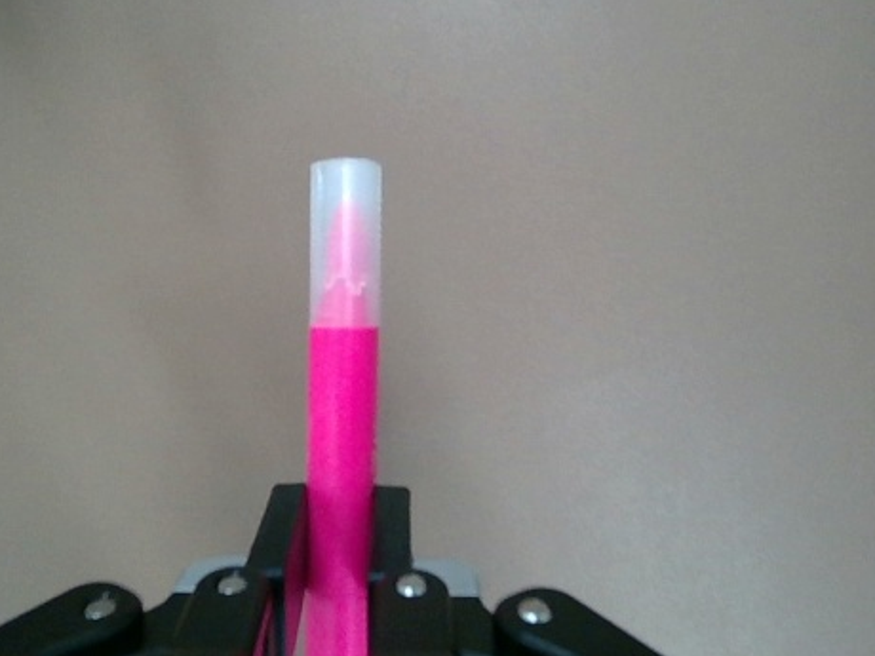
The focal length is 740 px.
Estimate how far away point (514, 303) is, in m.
0.356
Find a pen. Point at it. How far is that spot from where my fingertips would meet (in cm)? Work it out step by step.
Where the fingertips would meet: pixel (344, 533), depth ≈ 16.4 cm
Pen: pixel (345, 379), depth ≈ 14.6 cm
Ahead = object depth − fingertip depth = 14.6 − 16.4 = -1.8 cm
Right of the fingertips ≈ 0.1 cm
Down from the fingertips ≈ -3.7 cm
Straight-line distance = √(ahead² + right² + down²) = √((-1.8)² + 0.1² + (-3.7)²) = 4.1 cm
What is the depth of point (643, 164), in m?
0.343
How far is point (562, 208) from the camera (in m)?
0.347
